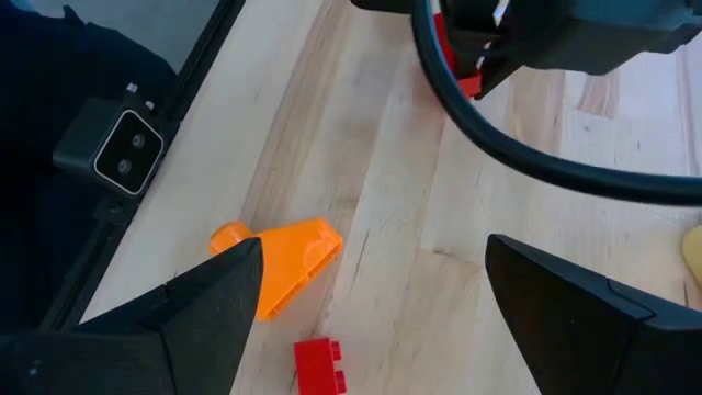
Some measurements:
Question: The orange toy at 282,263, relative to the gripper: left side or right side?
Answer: Easy: left.

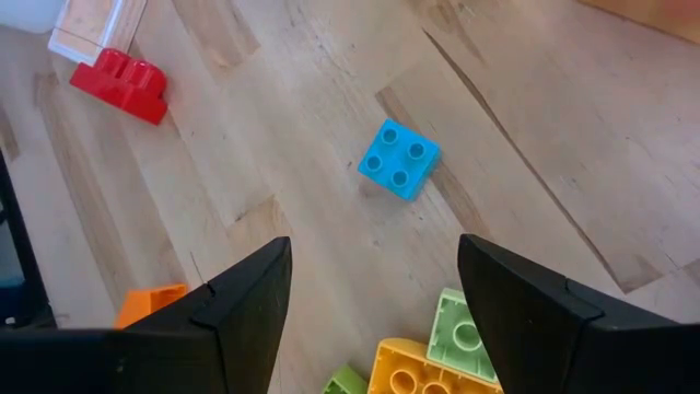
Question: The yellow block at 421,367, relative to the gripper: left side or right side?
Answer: Easy: right.

